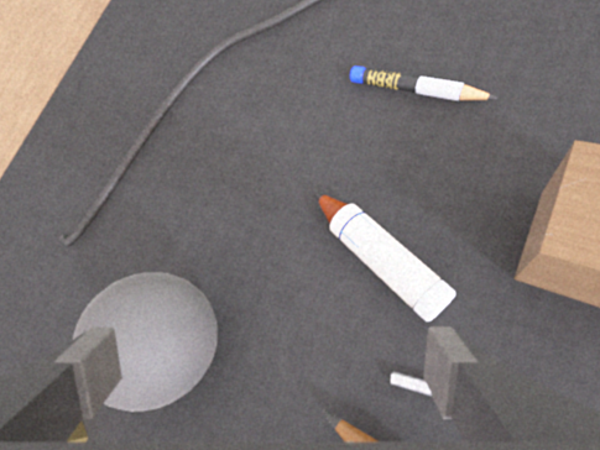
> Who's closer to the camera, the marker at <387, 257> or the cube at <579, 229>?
cube
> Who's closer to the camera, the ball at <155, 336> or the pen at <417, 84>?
ball
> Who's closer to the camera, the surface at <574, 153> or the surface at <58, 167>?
surface at <574, 153>
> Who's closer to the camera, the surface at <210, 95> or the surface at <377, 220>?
surface at <377, 220>
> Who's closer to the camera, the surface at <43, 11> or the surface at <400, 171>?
surface at <400, 171>
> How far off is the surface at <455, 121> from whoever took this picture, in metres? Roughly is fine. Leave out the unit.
0.20
